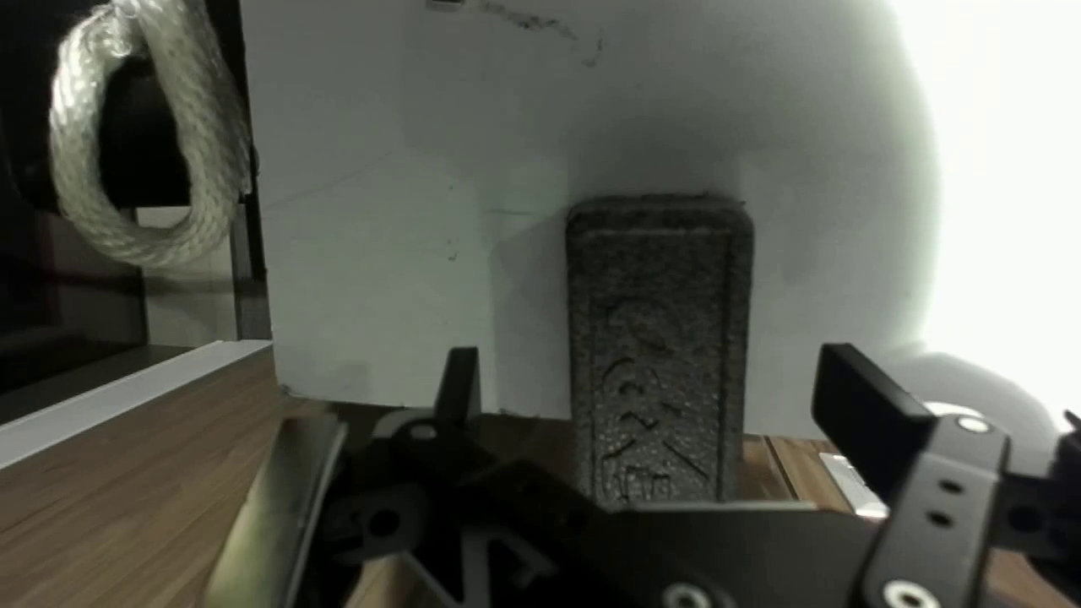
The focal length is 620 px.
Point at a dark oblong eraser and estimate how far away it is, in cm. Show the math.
Position in the image: (659, 247)
Endpoints: (571, 353), (746, 348)
Apparent size = √((746 - 571)² + (353 - 348)²) = 175 px
Real size ≈ 4.7 cm
Depth = focal length × real size / apparent size = 620 × 4.7 / 175 = 16.7 cm
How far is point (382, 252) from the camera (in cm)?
21.3
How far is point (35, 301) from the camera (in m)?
1.21
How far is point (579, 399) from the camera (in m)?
0.18
